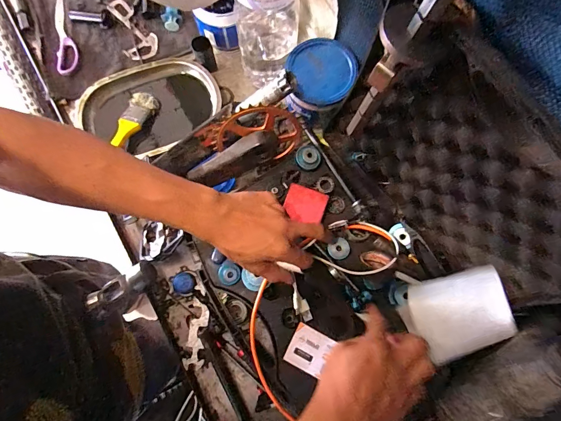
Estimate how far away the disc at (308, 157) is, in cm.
50.6
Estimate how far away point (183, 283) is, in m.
0.502
